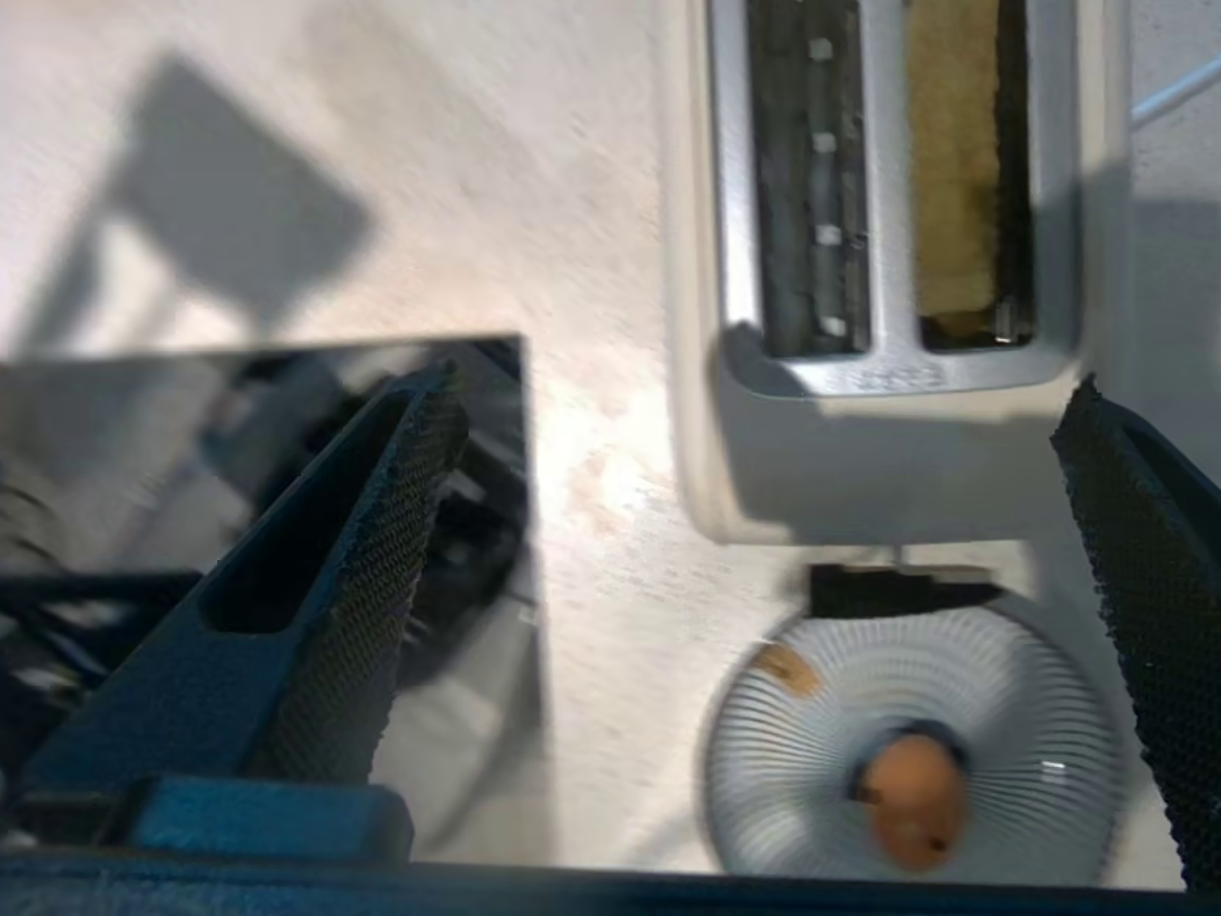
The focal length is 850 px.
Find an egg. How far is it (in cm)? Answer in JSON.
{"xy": [914, 792], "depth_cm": 36.6}
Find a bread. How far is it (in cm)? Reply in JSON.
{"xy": [953, 169], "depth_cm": 22.4}
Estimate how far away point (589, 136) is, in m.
0.39
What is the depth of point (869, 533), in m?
0.23
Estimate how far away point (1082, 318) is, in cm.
21.7
